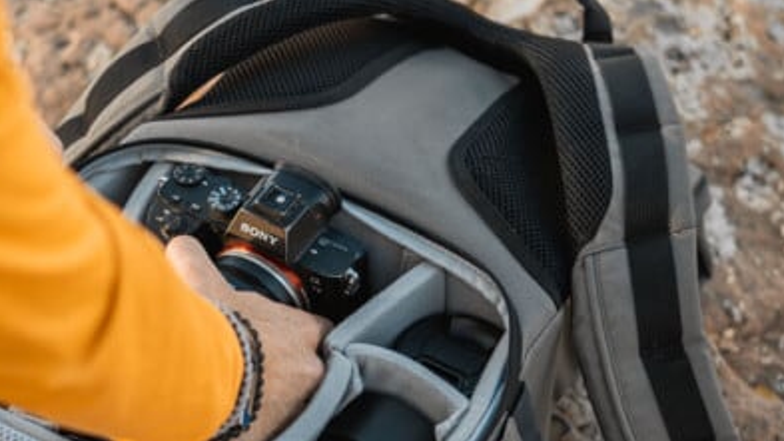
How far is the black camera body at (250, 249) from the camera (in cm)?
218.9
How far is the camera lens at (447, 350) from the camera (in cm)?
216.8
